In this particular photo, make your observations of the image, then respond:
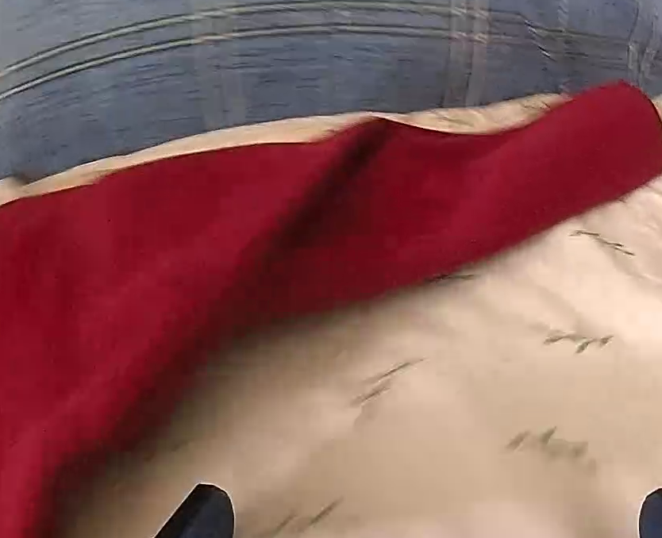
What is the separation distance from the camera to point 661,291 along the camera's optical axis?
0.148 m

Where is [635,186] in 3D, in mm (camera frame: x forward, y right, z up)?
(201, 143, 46)

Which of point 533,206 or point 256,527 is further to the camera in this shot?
point 533,206

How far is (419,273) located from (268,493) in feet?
0.284

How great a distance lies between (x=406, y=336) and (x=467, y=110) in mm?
198

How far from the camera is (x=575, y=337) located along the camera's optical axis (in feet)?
0.455

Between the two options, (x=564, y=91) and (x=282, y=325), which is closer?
(x=282, y=325)

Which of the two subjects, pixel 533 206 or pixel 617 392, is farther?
pixel 533 206

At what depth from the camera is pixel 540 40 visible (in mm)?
273

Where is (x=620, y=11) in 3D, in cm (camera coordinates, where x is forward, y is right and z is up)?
(26.3, 18.5, 19.1)

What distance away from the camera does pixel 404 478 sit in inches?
4.42

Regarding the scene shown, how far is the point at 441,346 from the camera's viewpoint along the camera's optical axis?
0.142 meters

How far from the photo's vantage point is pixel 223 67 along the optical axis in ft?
0.901

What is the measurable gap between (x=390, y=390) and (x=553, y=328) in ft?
0.187

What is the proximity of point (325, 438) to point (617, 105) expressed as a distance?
227 millimetres

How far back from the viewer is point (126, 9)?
0.251 metres

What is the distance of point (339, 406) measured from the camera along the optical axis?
13.1cm

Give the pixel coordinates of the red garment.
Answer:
(66, 297)
